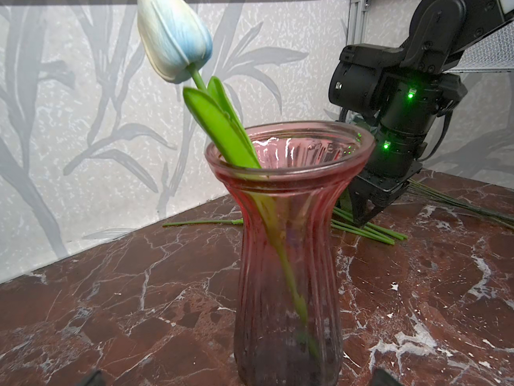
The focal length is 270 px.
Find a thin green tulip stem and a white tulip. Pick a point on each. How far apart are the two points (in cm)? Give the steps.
Thin green tulip stem: at (192, 69), depth ≈ 14.7 cm
White tulip: at (176, 37), depth ≈ 13.4 cm
Gap across the image ≈ 0.9 cm
Depth gap = 14.7 - 13.4 = 1.3 cm
Straight-line distance = √(gap across the image² + depth gap²) = √(0.9² + 1.3²) = 1.6 cm
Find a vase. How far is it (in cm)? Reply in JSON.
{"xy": [310, 154], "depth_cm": 19.7}
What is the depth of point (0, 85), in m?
0.388
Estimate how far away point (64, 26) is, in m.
0.406
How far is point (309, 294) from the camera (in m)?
0.185
